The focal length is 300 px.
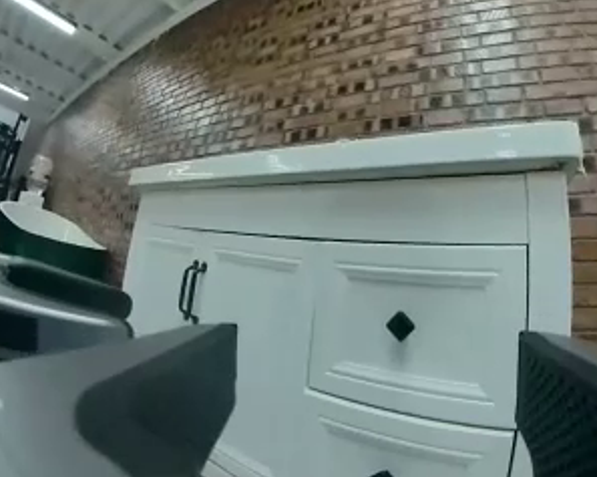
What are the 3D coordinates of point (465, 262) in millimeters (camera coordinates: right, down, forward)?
(199, 35, 334)

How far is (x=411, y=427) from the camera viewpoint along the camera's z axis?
344 mm

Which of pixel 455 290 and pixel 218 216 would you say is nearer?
pixel 455 290

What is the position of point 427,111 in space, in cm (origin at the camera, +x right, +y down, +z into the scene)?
(40.9, -40.8, 86.1)

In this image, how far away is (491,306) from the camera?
311 mm

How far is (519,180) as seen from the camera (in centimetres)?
30.1

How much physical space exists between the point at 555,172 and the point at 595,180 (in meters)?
0.522

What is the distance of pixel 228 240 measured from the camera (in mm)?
588

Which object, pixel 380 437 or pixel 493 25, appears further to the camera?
pixel 493 25

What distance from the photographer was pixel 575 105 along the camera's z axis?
56.9 cm

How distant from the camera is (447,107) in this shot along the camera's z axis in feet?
2.692

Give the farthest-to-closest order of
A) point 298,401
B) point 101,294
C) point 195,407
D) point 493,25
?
point 493,25
point 298,401
point 101,294
point 195,407

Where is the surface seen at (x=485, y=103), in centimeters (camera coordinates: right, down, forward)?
(56.0, -40.3, 74.3)

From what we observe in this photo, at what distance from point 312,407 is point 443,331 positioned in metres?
0.224

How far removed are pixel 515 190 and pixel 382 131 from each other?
72.0 centimetres

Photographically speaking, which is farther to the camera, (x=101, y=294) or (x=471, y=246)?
(x=471, y=246)

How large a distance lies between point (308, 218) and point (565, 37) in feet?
3.278

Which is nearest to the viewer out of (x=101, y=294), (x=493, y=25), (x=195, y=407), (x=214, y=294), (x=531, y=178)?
(x=195, y=407)

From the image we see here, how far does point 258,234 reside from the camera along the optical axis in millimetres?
547

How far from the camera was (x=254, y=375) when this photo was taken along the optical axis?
0.509m

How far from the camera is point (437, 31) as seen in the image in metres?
0.870

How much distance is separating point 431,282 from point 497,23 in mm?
1006

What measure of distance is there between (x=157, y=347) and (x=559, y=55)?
44.33 inches
